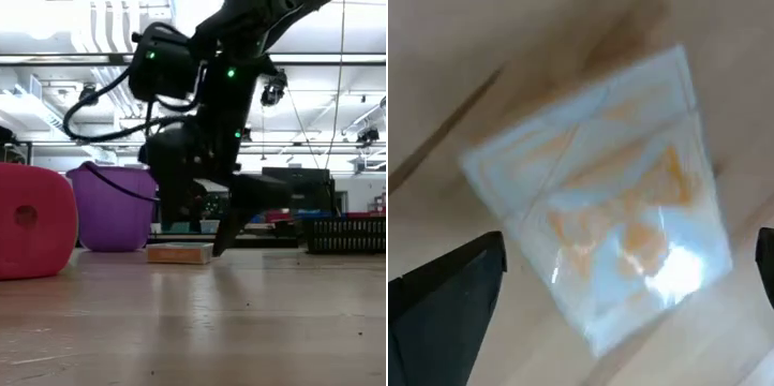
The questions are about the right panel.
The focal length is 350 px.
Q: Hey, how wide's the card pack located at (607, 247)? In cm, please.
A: 6.5 cm
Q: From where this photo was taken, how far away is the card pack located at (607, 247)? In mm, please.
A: 111 mm
